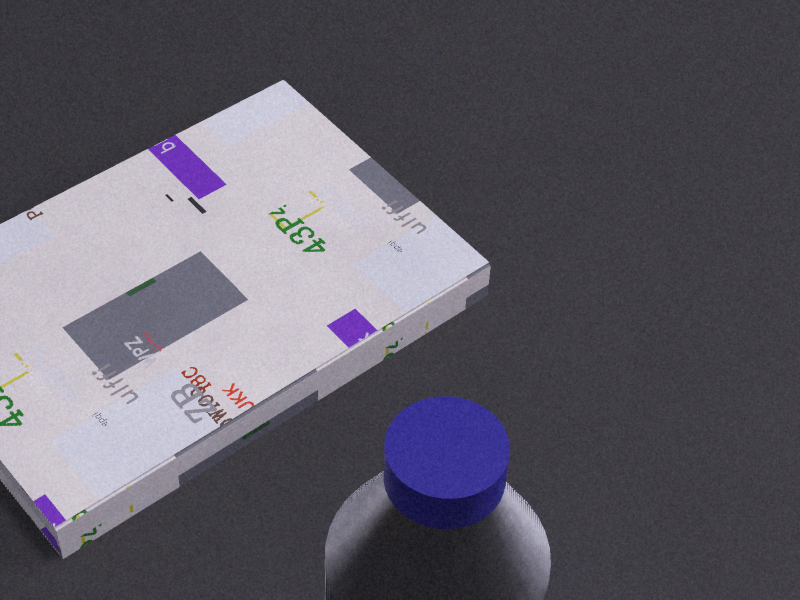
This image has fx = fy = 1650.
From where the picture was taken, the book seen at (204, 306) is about 605 mm away.
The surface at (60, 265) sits 616 mm from the camera.
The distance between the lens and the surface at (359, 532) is 415 mm.
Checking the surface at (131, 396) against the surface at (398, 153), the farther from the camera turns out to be the surface at (398, 153).
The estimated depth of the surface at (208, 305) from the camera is 605 mm.
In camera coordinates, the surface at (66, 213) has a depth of 633 mm.
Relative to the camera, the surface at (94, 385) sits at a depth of 580 mm.
